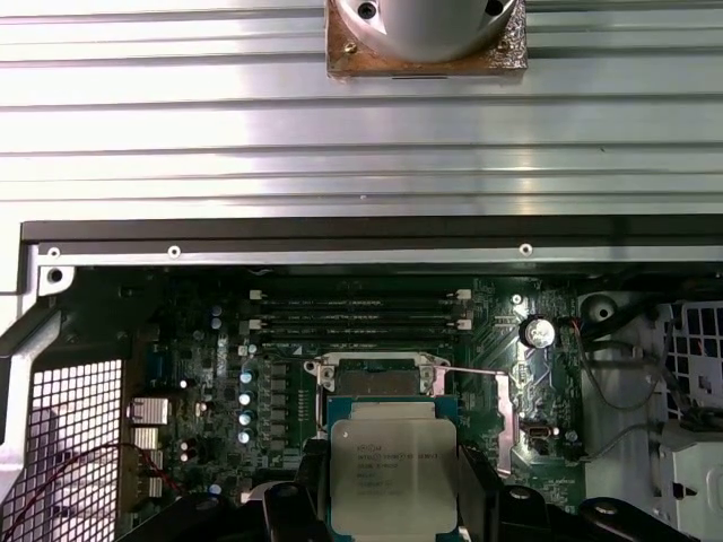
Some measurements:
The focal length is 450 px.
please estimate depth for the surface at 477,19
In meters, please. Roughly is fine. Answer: approx. 0.32 meters
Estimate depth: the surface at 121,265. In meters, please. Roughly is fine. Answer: approx. 0.18 meters
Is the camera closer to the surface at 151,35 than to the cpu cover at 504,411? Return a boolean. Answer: false
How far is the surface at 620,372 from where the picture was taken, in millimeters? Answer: approx. 323 millimeters
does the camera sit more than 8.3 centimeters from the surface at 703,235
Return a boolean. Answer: true
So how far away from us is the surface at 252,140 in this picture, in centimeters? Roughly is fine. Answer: approx. 36 centimeters
